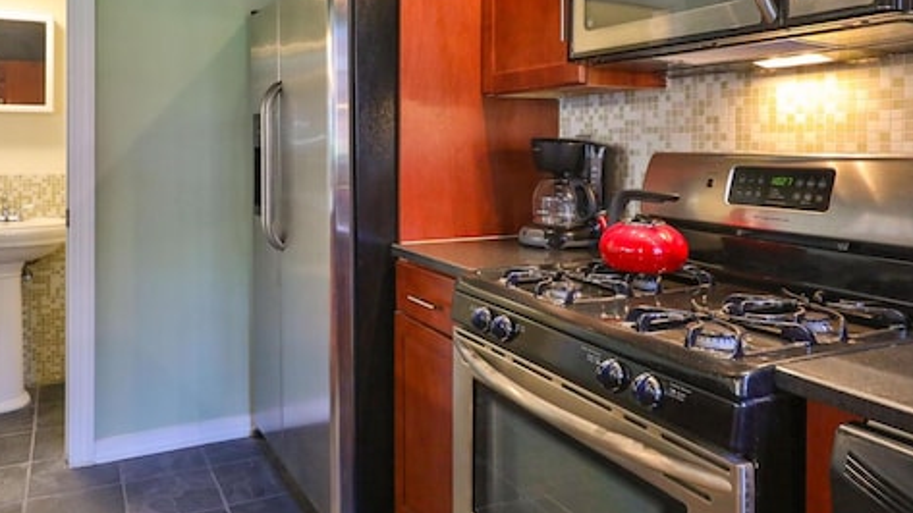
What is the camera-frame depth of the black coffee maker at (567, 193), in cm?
211.5
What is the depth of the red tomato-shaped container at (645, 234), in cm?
152.5
